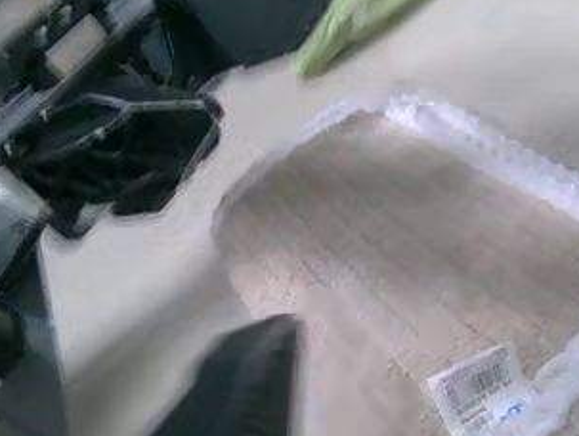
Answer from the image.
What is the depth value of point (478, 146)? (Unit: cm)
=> 27.9 centimeters
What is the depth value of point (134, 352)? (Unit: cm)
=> 33.8 centimeters
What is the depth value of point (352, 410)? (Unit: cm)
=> 21.6 centimeters
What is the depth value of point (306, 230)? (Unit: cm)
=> 30.3 centimeters
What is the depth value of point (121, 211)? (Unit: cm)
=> 23.2 centimeters
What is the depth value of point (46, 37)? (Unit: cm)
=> 22.0 centimeters
